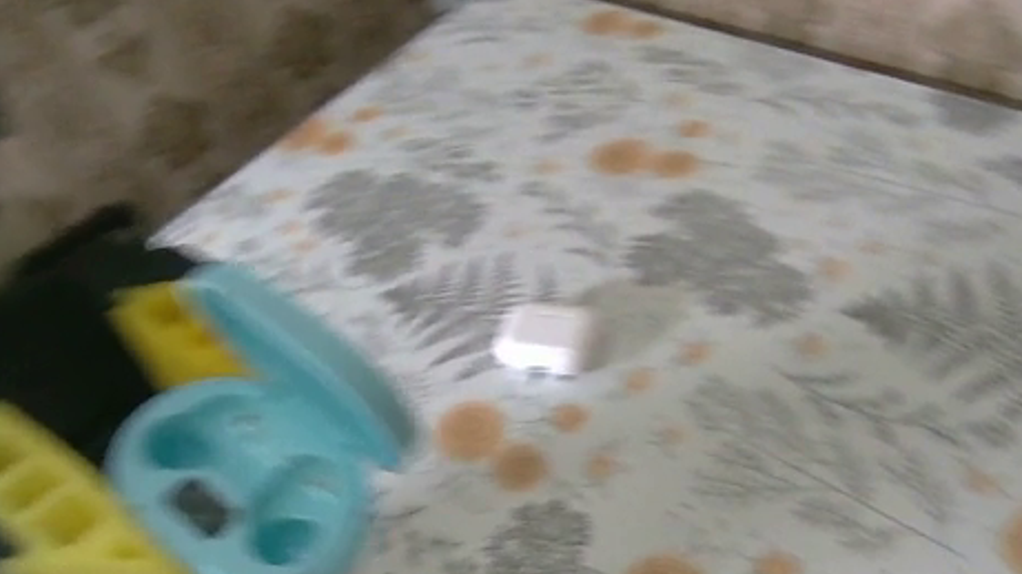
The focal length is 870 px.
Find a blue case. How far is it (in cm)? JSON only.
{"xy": [242, 473], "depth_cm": 18.2}
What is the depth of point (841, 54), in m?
0.629
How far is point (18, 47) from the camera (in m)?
0.633
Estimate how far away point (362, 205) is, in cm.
64.2
